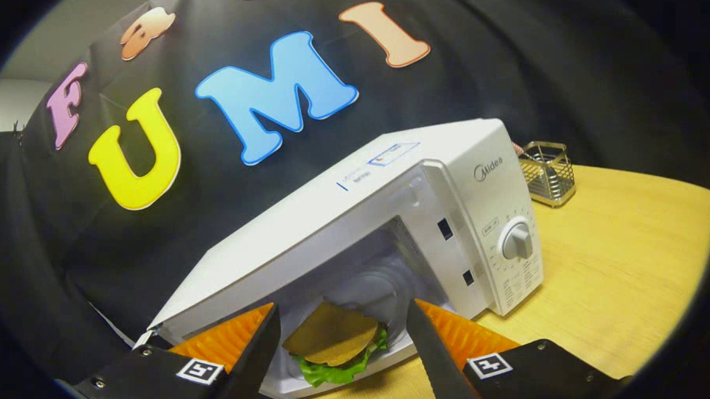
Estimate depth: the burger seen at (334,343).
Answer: about 25.4 centimetres
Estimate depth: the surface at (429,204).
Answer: about 19.8 centimetres
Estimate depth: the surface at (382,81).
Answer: about 61.4 centimetres
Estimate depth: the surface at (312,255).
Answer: about 18.3 centimetres
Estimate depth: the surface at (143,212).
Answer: about 53.6 centimetres
